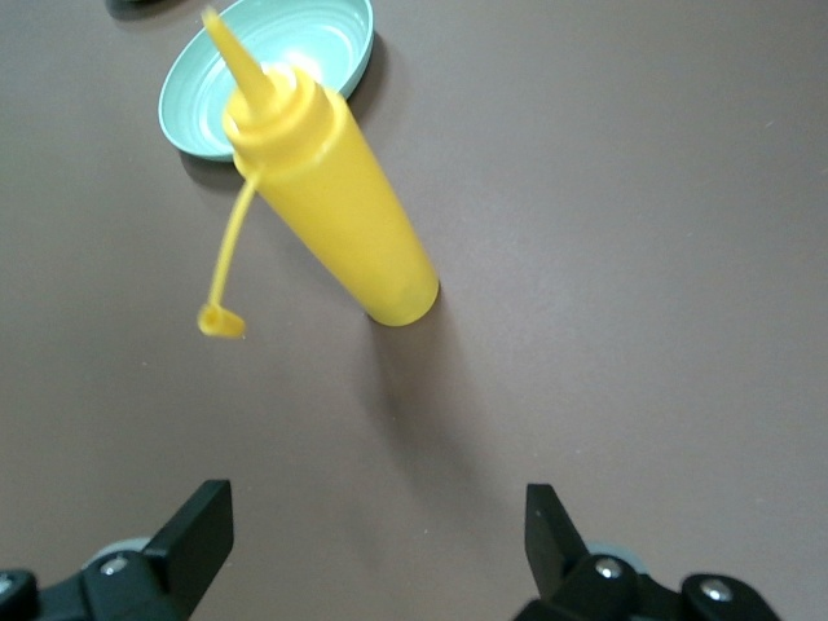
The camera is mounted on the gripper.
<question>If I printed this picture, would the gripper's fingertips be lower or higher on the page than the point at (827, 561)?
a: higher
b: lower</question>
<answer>a</answer>
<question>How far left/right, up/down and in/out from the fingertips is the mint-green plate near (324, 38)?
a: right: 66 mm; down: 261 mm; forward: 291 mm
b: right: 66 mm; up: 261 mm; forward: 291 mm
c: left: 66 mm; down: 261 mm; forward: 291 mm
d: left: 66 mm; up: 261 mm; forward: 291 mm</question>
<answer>d</answer>
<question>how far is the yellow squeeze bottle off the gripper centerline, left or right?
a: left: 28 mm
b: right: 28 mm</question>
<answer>a</answer>
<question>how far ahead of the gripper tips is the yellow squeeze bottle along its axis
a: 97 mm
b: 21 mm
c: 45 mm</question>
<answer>b</answer>
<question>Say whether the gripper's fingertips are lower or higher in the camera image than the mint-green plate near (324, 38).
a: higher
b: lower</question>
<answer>b</answer>
